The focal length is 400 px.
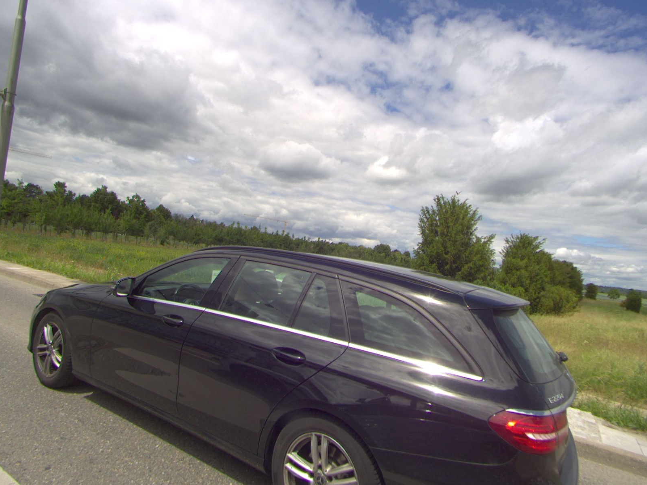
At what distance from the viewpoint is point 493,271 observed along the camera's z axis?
18906 millimetres

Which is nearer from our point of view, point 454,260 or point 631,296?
point 454,260

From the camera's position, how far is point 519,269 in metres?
26.4

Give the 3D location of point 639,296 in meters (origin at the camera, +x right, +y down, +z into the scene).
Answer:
(42.64, 7.08, 53.26)

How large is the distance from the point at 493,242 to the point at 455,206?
2.12 m

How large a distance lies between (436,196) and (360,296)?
14.7 metres

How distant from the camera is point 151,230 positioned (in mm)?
66757

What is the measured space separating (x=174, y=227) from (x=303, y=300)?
66.7 meters

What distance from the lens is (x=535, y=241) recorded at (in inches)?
1161

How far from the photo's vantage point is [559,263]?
46.9 m

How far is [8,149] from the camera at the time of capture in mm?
14027

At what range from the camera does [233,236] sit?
7340 centimetres

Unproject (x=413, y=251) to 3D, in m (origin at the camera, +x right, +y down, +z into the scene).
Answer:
(3.73, 0.37, 16.48)

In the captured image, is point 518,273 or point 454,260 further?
point 518,273

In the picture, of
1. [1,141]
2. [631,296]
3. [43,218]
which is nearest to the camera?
[1,141]

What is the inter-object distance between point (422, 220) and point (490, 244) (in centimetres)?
276

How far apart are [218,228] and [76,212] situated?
29959 millimetres

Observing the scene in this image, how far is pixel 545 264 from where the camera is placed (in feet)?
114

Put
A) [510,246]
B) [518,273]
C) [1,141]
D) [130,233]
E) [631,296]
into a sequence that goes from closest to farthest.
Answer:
[1,141] → [518,273] → [510,246] → [631,296] → [130,233]

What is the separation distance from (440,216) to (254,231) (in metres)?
64.1

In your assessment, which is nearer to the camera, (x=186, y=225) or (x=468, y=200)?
(x=468, y=200)

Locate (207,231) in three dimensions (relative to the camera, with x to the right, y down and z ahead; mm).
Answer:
(-20786, -1926, 71834)

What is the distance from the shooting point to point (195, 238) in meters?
62.7
